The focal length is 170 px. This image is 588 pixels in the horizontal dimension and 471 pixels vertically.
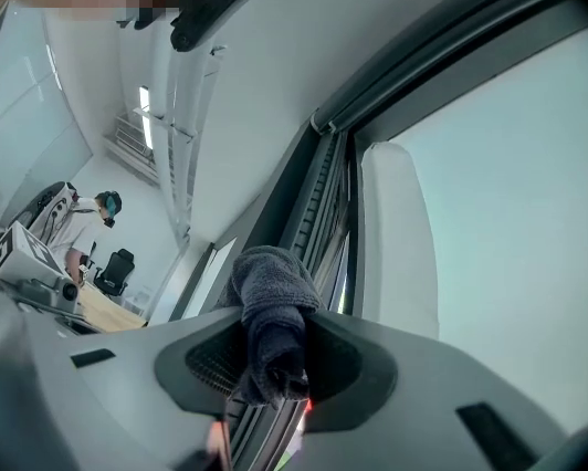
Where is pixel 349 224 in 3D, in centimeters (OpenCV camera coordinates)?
(7.2, -1.3, 21.0)

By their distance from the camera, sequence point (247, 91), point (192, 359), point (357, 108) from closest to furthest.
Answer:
1. point (192, 359)
2. point (357, 108)
3. point (247, 91)

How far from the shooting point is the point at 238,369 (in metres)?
0.086

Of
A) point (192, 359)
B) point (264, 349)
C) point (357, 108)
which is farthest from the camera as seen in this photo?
point (357, 108)

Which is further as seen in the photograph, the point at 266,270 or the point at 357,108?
the point at 357,108

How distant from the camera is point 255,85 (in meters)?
0.298

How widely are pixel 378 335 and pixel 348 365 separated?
0.019 meters

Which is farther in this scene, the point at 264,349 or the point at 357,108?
the point at 357,108

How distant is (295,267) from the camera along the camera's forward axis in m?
0.107

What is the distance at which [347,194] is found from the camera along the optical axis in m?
0.230

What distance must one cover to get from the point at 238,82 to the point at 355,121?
308 millimetres

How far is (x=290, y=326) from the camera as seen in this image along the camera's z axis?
0.267 feet

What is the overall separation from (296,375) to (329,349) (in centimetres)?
2.9

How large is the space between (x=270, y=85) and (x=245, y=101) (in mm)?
83

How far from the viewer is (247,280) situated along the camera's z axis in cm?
10.0

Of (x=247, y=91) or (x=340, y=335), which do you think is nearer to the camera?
(x=340, y=335)

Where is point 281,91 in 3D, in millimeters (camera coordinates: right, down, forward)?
(-23, -323, 300)

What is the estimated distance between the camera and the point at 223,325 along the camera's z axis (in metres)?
0.075

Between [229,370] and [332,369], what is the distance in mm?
58

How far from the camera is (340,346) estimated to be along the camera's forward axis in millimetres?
70

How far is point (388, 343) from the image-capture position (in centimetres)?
6.2

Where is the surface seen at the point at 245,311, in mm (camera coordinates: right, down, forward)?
(-25, 41, 84)

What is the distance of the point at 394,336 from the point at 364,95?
26.5 cm
